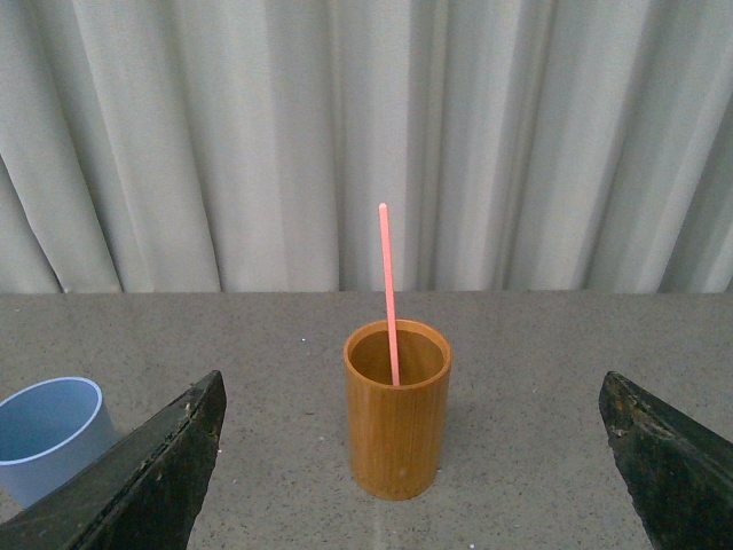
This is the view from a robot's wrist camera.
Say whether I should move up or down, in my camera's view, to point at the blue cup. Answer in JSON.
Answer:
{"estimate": "down"}
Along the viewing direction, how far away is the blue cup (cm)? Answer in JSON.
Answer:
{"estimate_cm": 36.5}
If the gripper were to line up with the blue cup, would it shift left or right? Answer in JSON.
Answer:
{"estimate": "left"}
